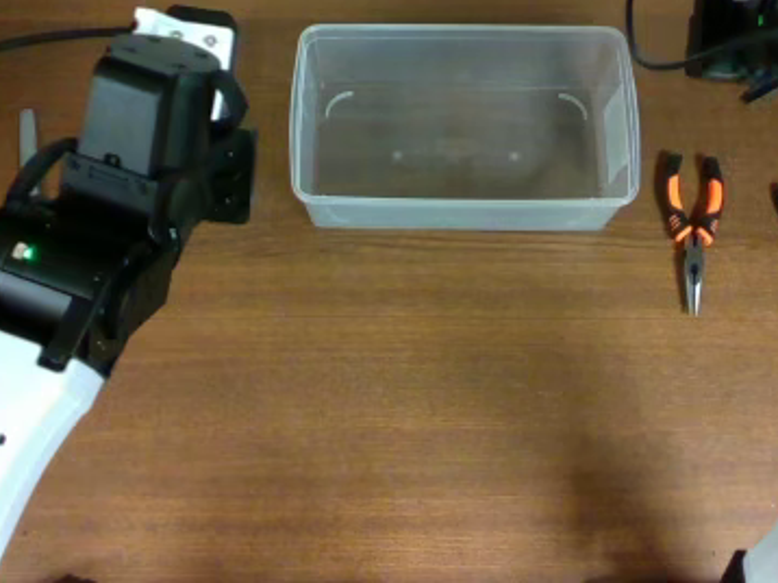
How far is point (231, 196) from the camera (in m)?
0.623
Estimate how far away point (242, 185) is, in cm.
62.0
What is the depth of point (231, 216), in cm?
62.8
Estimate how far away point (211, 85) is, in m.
0.502
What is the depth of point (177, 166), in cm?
50.5
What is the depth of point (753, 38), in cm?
73.7
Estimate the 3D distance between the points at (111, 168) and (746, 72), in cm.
50.8
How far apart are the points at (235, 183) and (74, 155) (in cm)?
14.6
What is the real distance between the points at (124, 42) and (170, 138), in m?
0.055
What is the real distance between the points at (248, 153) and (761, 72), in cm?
41.5
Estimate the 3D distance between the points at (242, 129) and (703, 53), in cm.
37.0
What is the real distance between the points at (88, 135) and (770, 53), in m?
0.499
